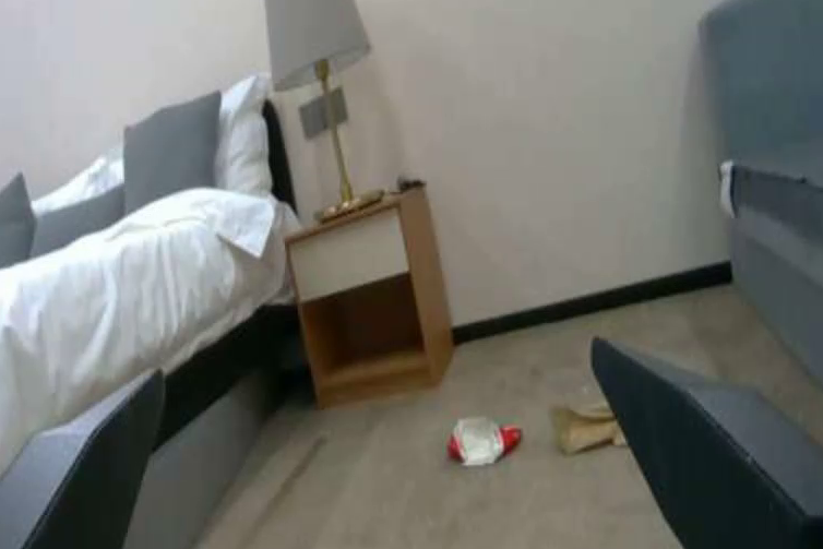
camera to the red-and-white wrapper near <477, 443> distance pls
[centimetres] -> 114.1cm
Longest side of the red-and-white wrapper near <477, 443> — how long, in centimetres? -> 12.0cm
